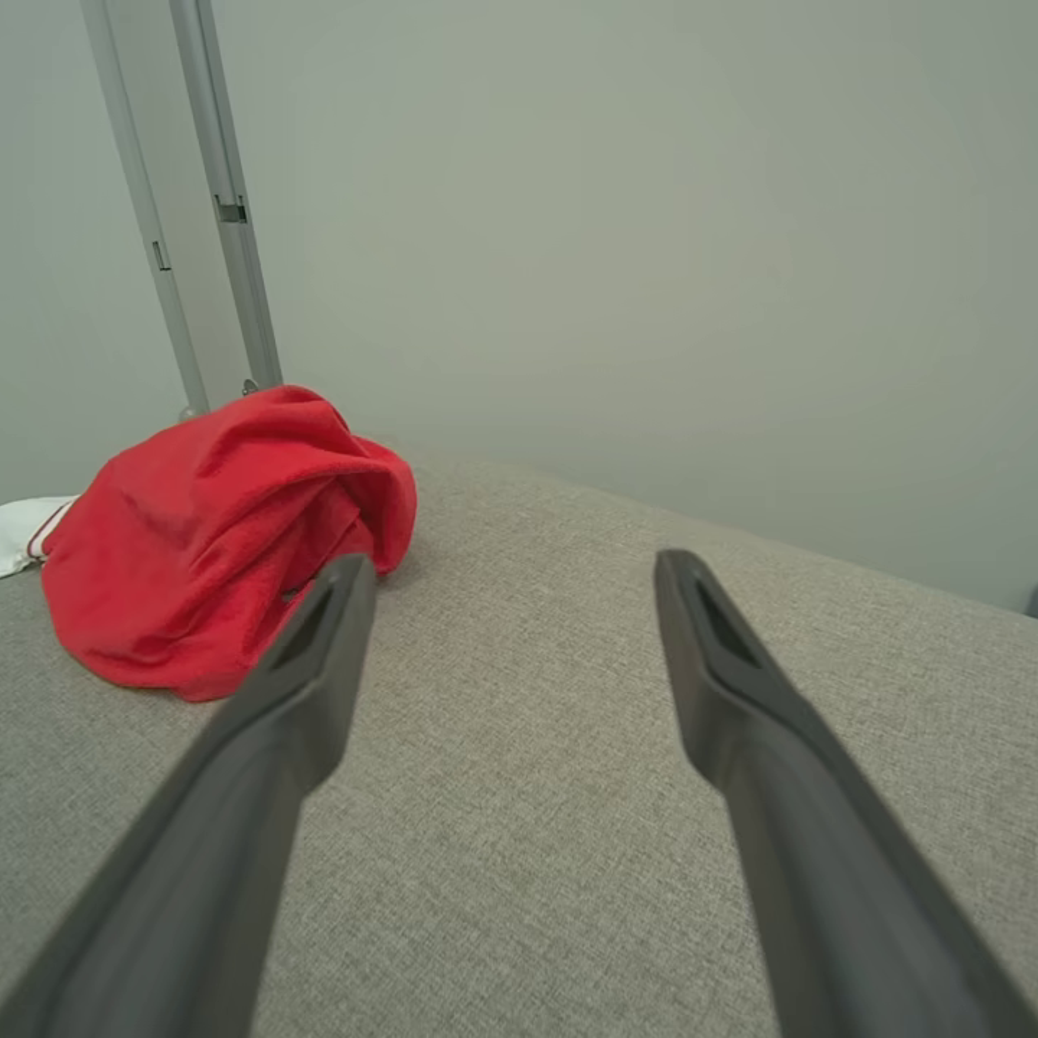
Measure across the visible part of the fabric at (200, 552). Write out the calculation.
Physical span ≈ 15.2 cm
Opposite edges: (72, 651), (353, 437)
Apparent span = √((353 - 72)² + (651 - 437)²) = 353 px
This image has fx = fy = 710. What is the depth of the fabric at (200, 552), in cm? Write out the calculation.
Depth = focal length × physical span / apparent span = 710 × 15.2 / 353 = 30.6 cm
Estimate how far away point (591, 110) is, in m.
0.57
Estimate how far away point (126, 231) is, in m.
0.74
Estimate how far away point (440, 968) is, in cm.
19.0
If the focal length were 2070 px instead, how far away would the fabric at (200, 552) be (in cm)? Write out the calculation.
Depth = focal length × physical span / apparent span = 2070 × 15.2 / 353 = 89.1 cm
